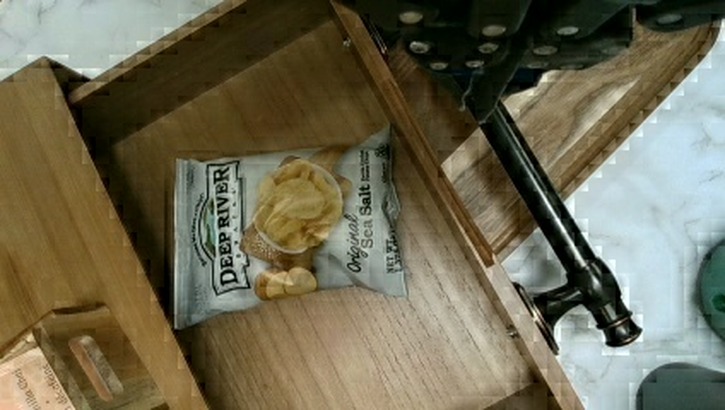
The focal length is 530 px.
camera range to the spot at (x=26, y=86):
14.2 inches.
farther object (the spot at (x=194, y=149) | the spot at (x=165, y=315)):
The spot at (x=194, y=149).
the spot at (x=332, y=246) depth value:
14.9 inches.
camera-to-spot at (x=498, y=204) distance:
17.0 inches.
